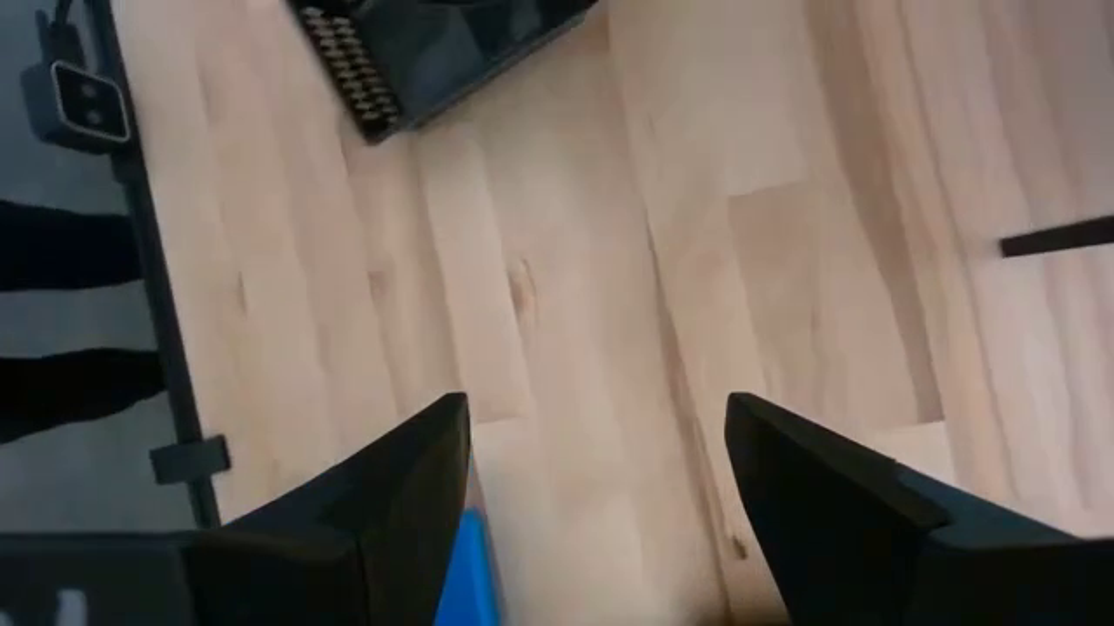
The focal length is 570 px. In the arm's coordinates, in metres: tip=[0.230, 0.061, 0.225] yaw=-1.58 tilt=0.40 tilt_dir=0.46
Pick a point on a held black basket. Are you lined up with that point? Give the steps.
Held black basket: pixel (436, 51)
Spot straight below the gripper: (643, 345)
Error right in the picture ~ -0.132 m
Error up in the picture ~ 0.187 m
Picture right, in the arm's axes = (cos(yaw), sin(yaw)) = (cos(-1.58), sin(-1.58)) = (-0.009, -1.000)
Picture up, in the arm's axes = (-sin(yaw), cos(yaw)) = (1.000, -0.009)
Move = error right * picture right + error up * picture up = -0.132 * (-0.009, -1.000) + 0.187 * (1.000, -0.009) = (0.188, 0.130) m
Target = tip + move = (0.230, 0.061) + (0.188, 0.130) = (0.418, 0.191) m
Length of the move = sqrt(0.188**2 + 0.130**2) = 0.229 m
Lined up (within 0.02 m)? 0.229 >= 0.02, so no
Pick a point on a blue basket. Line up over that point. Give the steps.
Blue basket: pixel (465, 574)
Spot straight below the gripper: (643, 345)
Error right in the picture ~ -0.105 m
Error up in the picture ~ -0.139 m
Picture right, in the arm's axes = (cos(yaw), sin(yaw)) = (cos(-1.58), sin(-1.58)) = (-0.009, -1.000)
Picture up, in the arm's axes = (-sin(yaw), cos(yaw)) = (1.000, -0.009)
Move = error right * picture right + error up * picture up = -0.105 * (-0.009, -1.000) + (-0.139) * (1.000, -0.009) = (-0.138, 0.106) m
Target = tip + move = (0.230, 0.061) + (-0.138, 0.106) = (0.092, 0.167) m
Length of the move = sqrt((-0.138)**2 + 0.106**2) = 0.174 m
Lined up before the move (within 0.02 m)? 0.174 >= 0.02, so no
